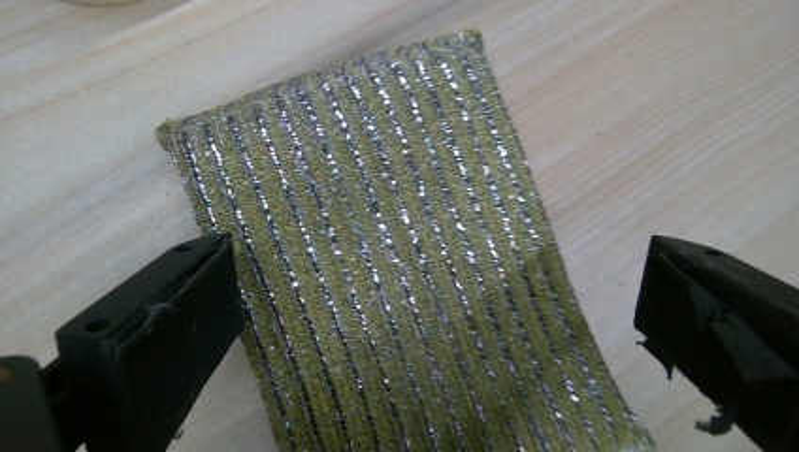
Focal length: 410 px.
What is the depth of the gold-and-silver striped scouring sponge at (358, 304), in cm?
11.5
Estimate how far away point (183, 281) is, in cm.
7.3
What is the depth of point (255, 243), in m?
0.110
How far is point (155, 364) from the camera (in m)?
0.063
